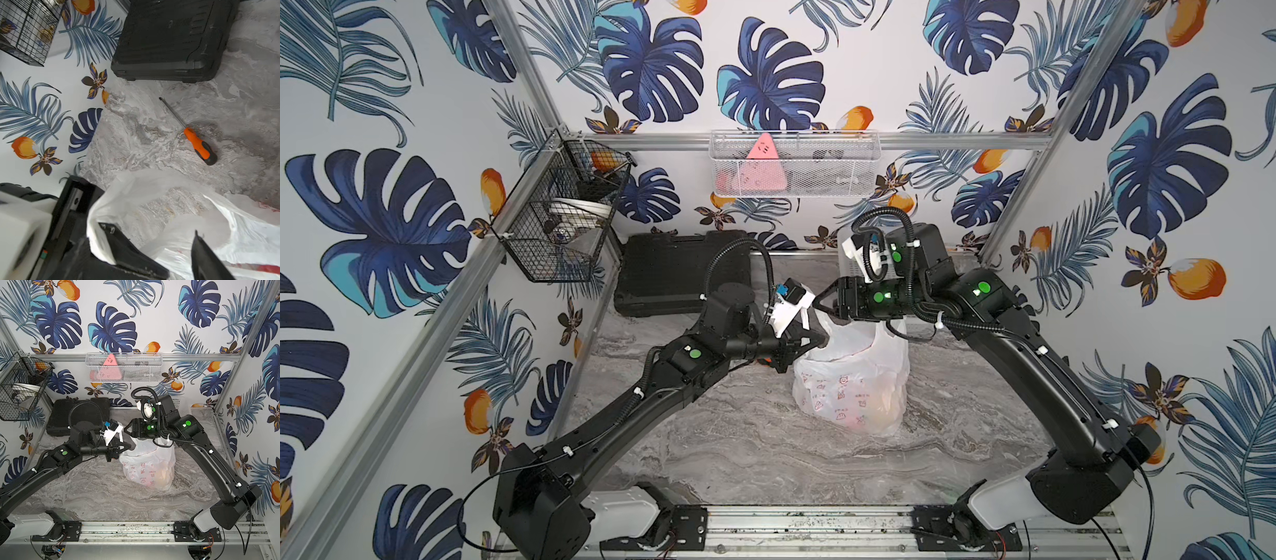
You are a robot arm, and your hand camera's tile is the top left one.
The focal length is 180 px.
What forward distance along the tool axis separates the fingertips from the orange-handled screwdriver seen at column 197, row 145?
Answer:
31.4cm
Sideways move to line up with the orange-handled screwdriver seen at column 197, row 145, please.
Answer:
Right 12.8cm
